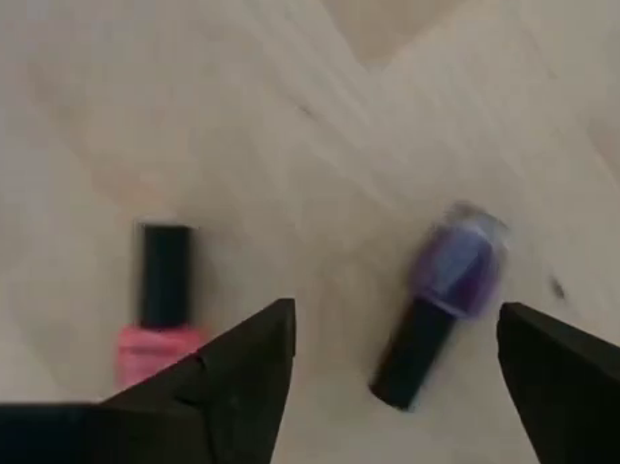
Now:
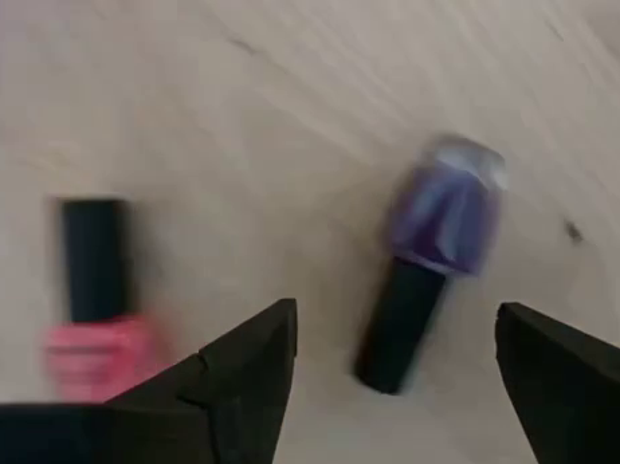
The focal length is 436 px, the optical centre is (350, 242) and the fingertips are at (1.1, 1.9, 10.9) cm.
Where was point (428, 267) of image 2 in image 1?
[441, 307]
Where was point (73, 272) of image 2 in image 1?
[148, 285]
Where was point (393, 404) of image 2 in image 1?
[404, 419]
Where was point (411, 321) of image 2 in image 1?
[423, 350]
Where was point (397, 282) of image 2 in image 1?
[415, 317]
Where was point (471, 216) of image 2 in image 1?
[480, 270]
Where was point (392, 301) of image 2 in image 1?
[412, 333]
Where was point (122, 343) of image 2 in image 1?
[179, 348]
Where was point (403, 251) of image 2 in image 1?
[422, 293]
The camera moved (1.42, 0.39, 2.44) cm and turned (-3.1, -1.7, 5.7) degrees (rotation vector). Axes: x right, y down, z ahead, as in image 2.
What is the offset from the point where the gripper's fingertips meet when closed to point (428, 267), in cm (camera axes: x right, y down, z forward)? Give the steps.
In image 1: (441, 307)
Lens distortion: small
Without the rotation = (441, 307) rotated by (3.1, 1.7, -5.7) degrees = (459, 273)
Parallax in x = 459 − 428 = 31 px
Pixels from centre = 459 − 350 = 109 px
Depth = (focal length × move right − pixels from centre × move ahead) ÷ parallax = (436 × 1.42 − 109 × 2.44) ÷ 31 = (619.12 − 265.96) ÷ 31 = 353.16 ÷ 31 = 11.4 cm
Right of the camera = (x − centre x) × depth ÷ focal length = (428 − 350) × 11.4 ÷ 436 = 2.0 cm
Down from the camera = (y − centre y) × depth ÷ focal length = (267 − 242) × 11.4 ÷ 436 = 0.7 cm
Offset = (right, down, depth) − fingertips = (2.0, 0.7, 11.4) − (1.1, 1.9, 10.9) = (0.9, -1.2, 0.5) cm
Between the fingers? maybe
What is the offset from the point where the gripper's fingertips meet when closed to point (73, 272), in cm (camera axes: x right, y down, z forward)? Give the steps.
In image 1: (148, 285)
Lens distortion: small
Without the rotation = (148, 285) rotated by (3.1, 1.7, -5.7) degrees = (168, 280)
Parallax in x = 168 − 73 = 95 px
Pixels from centre = 168 − 350 = -182 px
Depth = (focal length × move right − pixels from centre × move ahead) ÷ parallax = (436 × 1.42 − (-182) × 2.44) ÷ 95 = (619.12 − (-444.08)) ÷ 95 = 1063.2 ÷ 95 = 11.2 cm
Right of the camera = (x − centre x) × depth ÷ focal length = (73 − 350) × 11.2 ÷ 436 = -7.1 cm
Down from the camera = (y − centre y) × depth ÷ focal length = (272 − 242) × 11.2 ÷ 436 = 0.8 cm
Offset = (right, down, depth) − fingertips = (-7.1, 0.8, 11.2) − (1.1, 1.9, 10.9) = (-8.2, -1.1, 0.3) cm
Between the fingers? no
